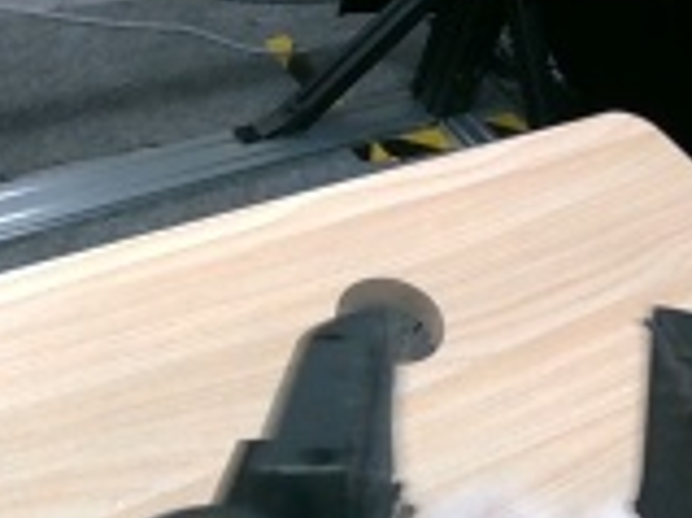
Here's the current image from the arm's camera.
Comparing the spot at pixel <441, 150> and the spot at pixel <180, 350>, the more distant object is the spot at pixel <441, 150>.
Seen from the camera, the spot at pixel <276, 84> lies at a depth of 1.6 m.
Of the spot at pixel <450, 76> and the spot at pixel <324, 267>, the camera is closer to the spot at pixel <324, 267>.
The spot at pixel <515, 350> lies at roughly 0.4 m from the camera.
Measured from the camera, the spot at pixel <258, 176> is 1.4 m away.
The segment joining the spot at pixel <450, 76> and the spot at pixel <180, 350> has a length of 1.2 m.
